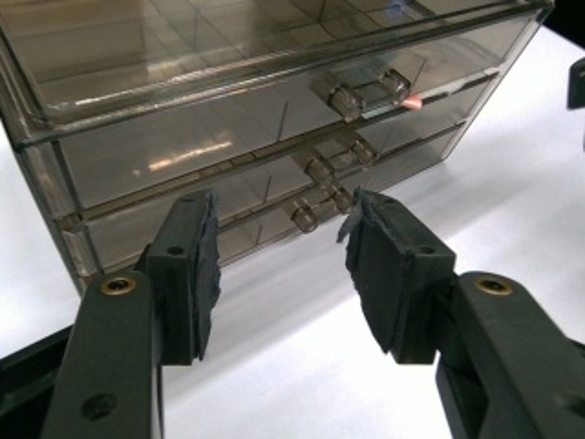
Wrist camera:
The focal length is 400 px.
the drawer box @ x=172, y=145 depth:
11.4 cm
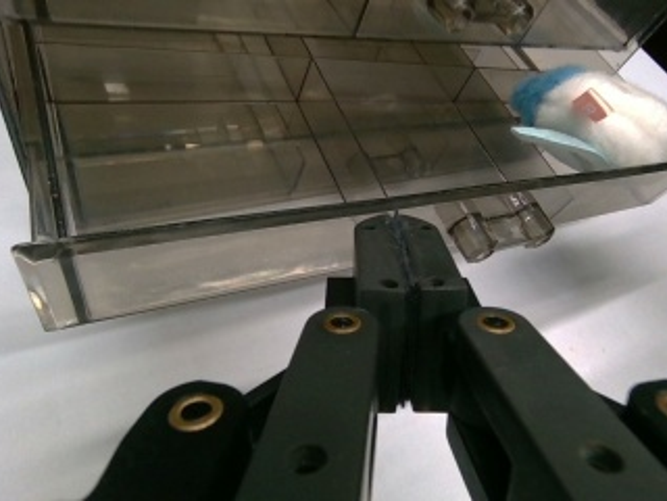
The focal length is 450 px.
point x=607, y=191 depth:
15.4 cm
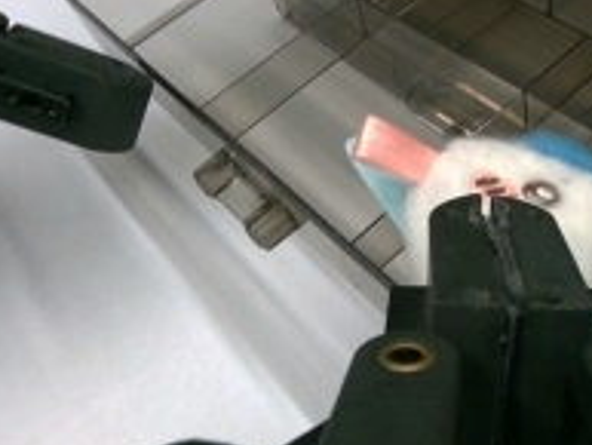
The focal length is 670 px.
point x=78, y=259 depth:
24.7 cm
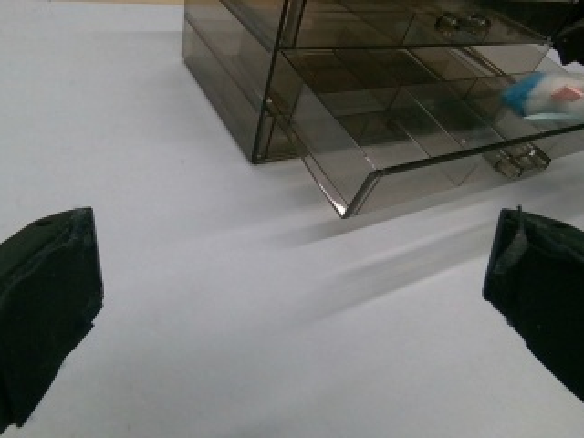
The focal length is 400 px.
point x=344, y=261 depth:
19.9 cm
